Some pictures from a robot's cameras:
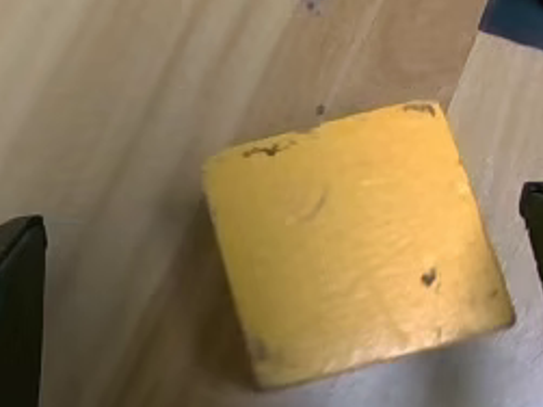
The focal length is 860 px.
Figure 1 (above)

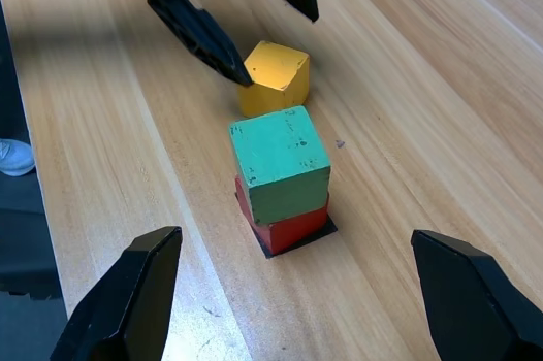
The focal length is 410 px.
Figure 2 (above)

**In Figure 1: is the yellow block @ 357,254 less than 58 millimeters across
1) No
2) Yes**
2)

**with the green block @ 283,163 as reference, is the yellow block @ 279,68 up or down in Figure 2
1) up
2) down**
1)

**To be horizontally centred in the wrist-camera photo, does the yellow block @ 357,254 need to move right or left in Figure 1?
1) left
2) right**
1)

